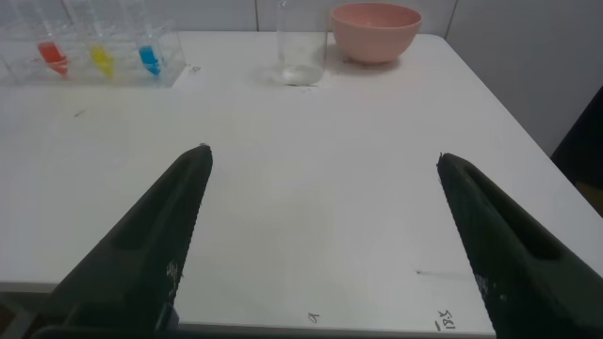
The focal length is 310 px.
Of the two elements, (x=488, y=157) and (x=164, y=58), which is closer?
(x=488, y=157)

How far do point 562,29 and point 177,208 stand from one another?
84.3cm

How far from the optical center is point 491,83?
2.330ft

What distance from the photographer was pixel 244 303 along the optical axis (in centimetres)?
22.0

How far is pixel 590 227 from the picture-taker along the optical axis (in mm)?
271

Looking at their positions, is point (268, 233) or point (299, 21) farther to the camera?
point (299, 21)

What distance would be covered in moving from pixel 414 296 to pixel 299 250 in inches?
3.66

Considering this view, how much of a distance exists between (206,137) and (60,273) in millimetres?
194

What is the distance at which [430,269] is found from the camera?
239mm

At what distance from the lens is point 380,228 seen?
270 mm

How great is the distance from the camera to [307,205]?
28.9cm

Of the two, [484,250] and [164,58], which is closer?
[484,250]

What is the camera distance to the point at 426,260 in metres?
0.246

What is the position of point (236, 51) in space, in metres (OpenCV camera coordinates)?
(-0.119, -0.227, 0.570)

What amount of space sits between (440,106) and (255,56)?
328mm

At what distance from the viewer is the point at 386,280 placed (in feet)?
0.765

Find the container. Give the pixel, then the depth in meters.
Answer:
[301, 45], 0.590 meters

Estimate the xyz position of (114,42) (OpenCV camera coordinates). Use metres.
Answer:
(-0.277, -0.194, 0.453)
